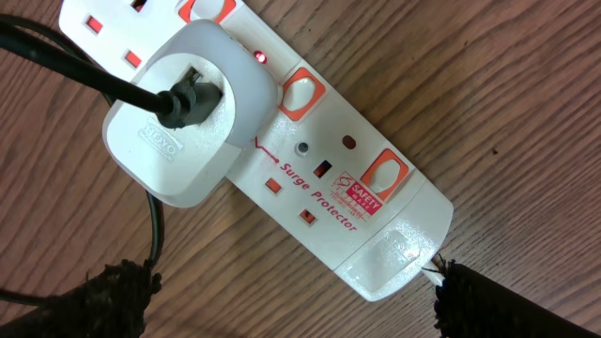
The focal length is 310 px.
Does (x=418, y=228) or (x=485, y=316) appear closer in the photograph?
(x=485, y=316)

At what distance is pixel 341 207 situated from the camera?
142mm

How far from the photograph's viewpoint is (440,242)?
5.69 inches

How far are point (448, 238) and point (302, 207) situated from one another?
0.287 ft

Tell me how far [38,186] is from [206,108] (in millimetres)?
160

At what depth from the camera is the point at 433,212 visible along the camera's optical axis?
0.469 ft

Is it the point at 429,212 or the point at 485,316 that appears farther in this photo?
the point at 429,212

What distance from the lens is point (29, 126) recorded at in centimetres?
17.5

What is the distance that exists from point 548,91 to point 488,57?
1.34 inches

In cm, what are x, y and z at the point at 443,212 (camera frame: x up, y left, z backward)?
(-2.1, -6.9, -14.4)

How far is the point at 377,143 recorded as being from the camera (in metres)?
0.139

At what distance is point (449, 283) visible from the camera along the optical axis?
3.61 inches

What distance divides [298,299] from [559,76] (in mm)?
182

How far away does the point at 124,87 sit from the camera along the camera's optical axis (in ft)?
0.229

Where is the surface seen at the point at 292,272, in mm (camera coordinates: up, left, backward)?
(-64, 3, -184)

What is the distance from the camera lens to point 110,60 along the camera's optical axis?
0.451ft

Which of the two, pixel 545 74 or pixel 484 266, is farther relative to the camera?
pixel 484 266

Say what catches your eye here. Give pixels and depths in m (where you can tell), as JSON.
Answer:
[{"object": "white adapter", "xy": [190, 158], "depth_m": 0.110}, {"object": "strip", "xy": [357, 196], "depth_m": 0.140}, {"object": "small red light", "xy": [260, 57]}]
